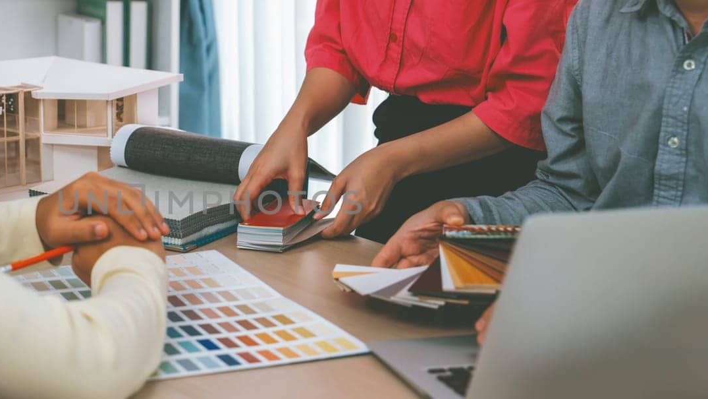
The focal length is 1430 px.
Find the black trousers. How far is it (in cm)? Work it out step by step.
Pixel: (442, 179)
Edges: (394, 186), (542, 158)
Size in pixels = sqrt((542 - 394)^2 + (186 - 158)^2) = 151 px
Actual size ≈ 23.4 cm
Distance from the camera = focal length * actual size / size in pixels = 1430 * 23.4 / 151 = 221.6 cm
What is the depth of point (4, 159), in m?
2.405
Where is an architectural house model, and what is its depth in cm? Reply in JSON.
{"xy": [2, 121], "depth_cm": 238.3}
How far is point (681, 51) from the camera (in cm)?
178.0
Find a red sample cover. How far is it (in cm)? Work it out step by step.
Pixel: (279, 214)
Edges: (242, 224), (316, 206)
Size in pixels = sqrt((316 - 242)^2 + (224 - 206)^2) = 76 px
Actual size ≈ 10.7 cm
Distance from the camera = focal length * actual size / size in pixels = 1430 * 10.7 / 76 = 201.3 cm
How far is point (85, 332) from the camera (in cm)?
147.7
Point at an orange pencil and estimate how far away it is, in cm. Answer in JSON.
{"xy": [37, 258], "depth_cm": 168.2}
